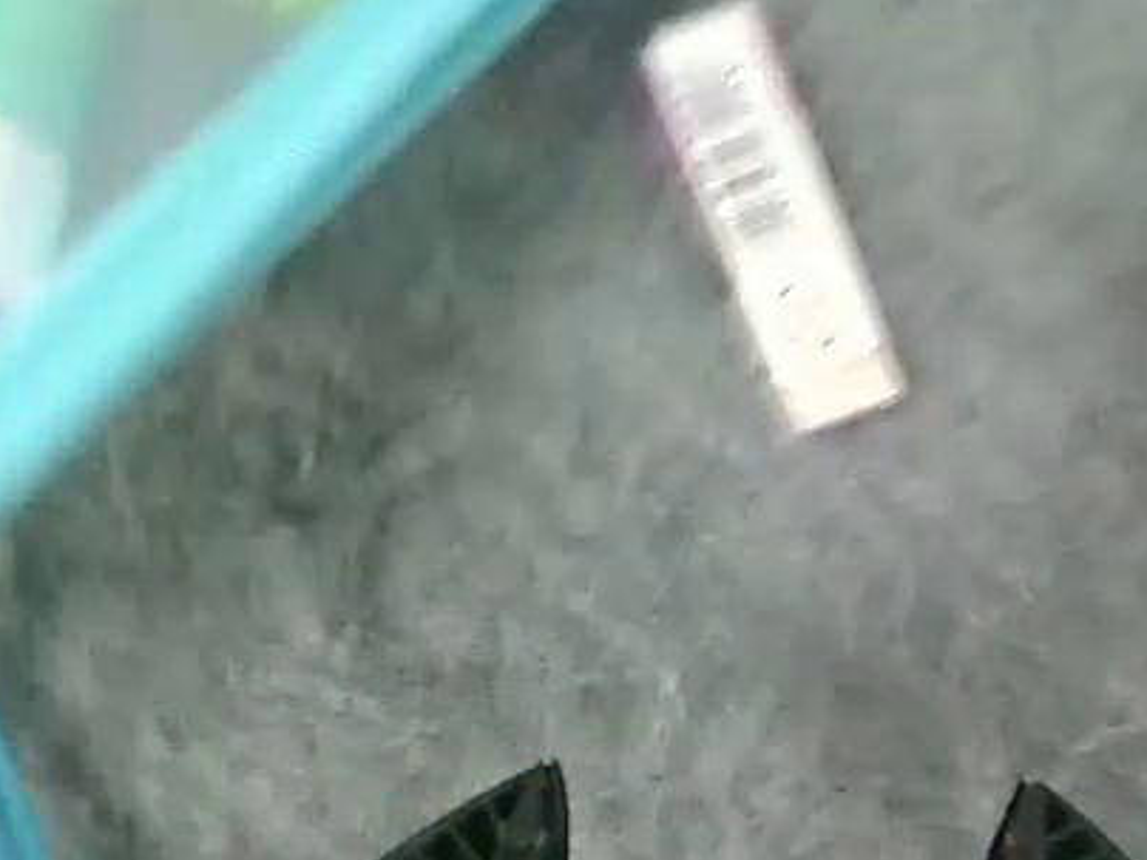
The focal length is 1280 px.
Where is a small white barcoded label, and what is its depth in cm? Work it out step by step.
Pixel: (773, 211)
Opposite edges: (690, 16), (854, 415)
Size in the image = √((854 - 690)² + (415 - 16)²) = 431 px
Real size ≈ 6.2 cm
Depth = focal length · real size / size in the image = 1280 · 6.2 / 431 = 18.4 cm
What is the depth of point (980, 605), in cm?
20.4
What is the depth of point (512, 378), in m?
0.195
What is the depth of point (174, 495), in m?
0.189
